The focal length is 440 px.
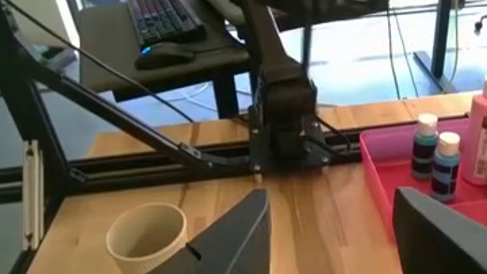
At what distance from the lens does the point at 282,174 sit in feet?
2.283

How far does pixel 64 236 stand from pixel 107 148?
0.674ft

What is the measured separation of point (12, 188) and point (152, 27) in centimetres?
49.0

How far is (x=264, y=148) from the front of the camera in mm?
710

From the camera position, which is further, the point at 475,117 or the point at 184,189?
the point at 184,189

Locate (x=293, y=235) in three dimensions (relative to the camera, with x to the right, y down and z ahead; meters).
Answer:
(0.067, 0.130, 0.584)

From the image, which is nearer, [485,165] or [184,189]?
[485,165]

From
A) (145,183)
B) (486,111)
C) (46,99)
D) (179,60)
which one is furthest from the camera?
(46,99)

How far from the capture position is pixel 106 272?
58.0 centimetres

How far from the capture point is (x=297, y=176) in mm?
684

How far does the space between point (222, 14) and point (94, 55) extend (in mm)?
301

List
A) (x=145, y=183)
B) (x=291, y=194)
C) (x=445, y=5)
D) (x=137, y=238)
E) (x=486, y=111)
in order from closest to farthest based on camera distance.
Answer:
(x=137, y=238) → (x=486, y=111) → (x=291, y=194) → (x=145, y=183) → (x=445, y=5)

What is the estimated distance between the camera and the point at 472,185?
60.6 centimetres

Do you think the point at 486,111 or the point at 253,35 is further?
the point at 253,35

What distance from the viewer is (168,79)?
920 millimetres

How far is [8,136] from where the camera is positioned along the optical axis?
2.660 metres

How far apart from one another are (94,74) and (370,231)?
654mm

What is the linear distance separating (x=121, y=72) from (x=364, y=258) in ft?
2.081

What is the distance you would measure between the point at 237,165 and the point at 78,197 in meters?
0.252

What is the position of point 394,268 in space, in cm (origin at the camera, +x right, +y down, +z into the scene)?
(18.3, 15.8, 51.4)

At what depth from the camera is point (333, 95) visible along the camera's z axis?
8.511 feet

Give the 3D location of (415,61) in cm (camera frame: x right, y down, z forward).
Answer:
(115.8, -50.4, 281.9)

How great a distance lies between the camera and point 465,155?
60.3cm
